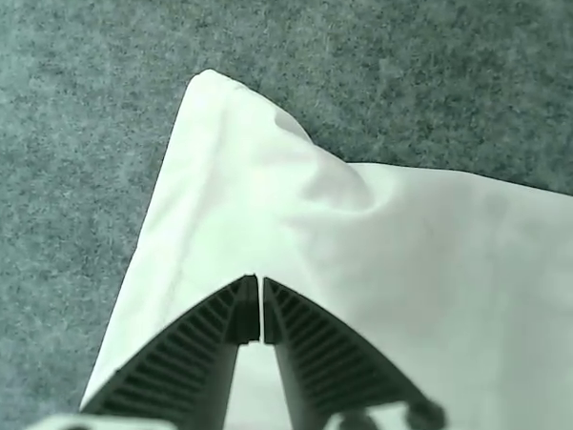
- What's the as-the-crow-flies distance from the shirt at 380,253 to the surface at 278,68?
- 0.089 metres
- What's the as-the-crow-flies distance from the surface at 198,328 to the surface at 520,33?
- 0.181 metres
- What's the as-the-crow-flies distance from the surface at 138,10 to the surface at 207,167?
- 0.072 metres
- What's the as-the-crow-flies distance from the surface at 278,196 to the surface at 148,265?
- 0.061 metres
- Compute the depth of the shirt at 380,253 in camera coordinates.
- 0.178 metres
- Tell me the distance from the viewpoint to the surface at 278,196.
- 0.177 metres
